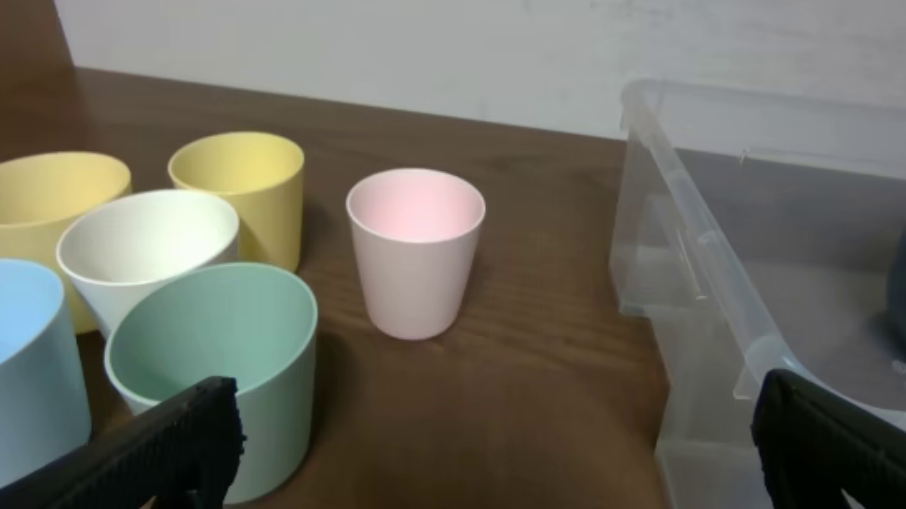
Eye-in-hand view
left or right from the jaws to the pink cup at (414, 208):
left
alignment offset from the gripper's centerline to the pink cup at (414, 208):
0.046 metres to the left, then 0.077 metres down
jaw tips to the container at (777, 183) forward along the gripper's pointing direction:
0.287 metres
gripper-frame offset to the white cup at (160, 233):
0.178 metres to the left, then 0.067 metres down, then 0.185 metres forward
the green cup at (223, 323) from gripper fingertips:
0.202 metres
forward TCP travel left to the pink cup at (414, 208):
0.237 metres
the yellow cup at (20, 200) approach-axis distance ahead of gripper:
0.203 metres
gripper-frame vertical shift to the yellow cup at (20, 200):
0.056 metres down
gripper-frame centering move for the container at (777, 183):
0.209 metres to the right, then 0.081 metres down
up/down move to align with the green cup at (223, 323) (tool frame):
0.087 metres down
